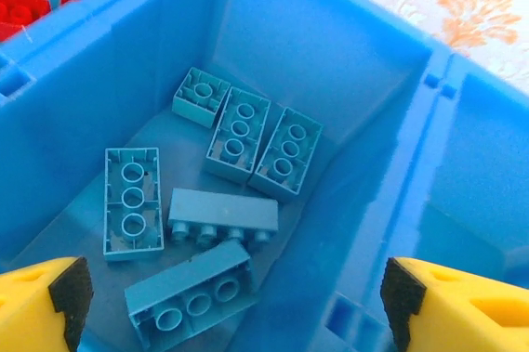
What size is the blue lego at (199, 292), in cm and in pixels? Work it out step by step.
True span ~ 6.3 cm
Endpoints: (134, 325), (250, 267)
Span in pixels = sqrt((250 - 134)**2 + (325 - 267)**2) = 130 px
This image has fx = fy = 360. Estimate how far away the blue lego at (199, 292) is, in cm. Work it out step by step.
Depth = focal length * true span / span in pixels = 360 * 6.3 / 130 = 17.4 cm
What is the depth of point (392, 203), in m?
0.15
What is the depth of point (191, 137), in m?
0.26
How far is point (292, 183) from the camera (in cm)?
24.6
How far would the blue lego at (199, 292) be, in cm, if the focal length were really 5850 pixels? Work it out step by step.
Depth = focal length * true span / span in pixels = 5850 * 6.3 / 130 = 283.5 cm
